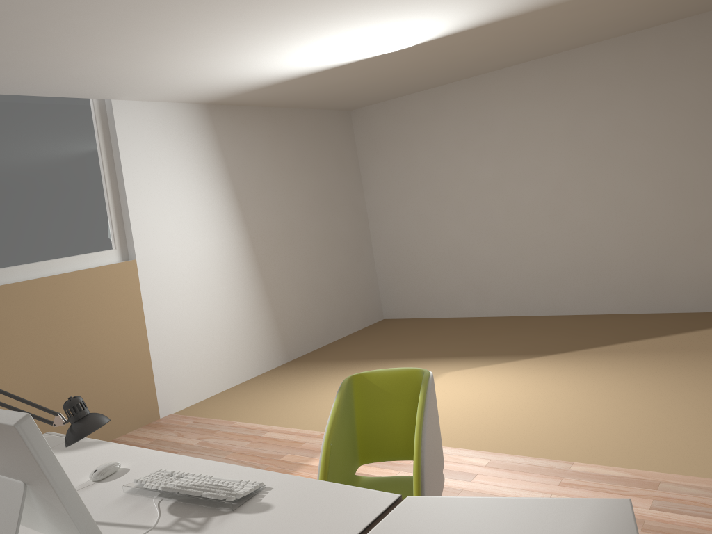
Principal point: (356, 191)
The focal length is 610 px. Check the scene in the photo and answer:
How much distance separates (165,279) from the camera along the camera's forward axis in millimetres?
5173

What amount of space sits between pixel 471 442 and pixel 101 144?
3.60 metres

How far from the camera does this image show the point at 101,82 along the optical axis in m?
4.43

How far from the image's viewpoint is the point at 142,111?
5226mm

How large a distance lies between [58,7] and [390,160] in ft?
15.8

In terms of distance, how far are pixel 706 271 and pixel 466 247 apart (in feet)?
7.72

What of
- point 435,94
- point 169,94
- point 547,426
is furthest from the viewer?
point 435,94

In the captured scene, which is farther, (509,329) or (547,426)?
(509,329)

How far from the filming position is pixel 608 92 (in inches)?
231

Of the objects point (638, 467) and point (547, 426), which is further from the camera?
point (547, 426)

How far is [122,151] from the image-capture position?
5015 mm

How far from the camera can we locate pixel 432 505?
1.52 meters

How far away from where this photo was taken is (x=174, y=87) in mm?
4934

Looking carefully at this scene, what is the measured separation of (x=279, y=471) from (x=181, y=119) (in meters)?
3.23

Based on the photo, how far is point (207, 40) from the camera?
12.6ft

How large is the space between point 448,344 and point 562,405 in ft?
6.70

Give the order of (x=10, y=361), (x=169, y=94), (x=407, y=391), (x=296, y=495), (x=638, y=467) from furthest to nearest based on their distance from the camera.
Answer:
(x=169, y=94) → (x=10, y=361) → (x=638, y=467) → (x=407, y=391) → (x=296, y=495)

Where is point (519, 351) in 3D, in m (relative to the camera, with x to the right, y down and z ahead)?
(1.40, 1.37, 5.23)

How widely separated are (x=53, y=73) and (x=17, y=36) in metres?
0.79

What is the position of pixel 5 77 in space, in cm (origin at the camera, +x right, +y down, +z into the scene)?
(-225, -73, 394)

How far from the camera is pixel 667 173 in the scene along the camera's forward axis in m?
5.62

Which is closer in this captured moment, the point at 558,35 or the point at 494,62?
the point at 558,35

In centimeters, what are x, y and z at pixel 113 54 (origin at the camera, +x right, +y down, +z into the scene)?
(-151, -85, 382)
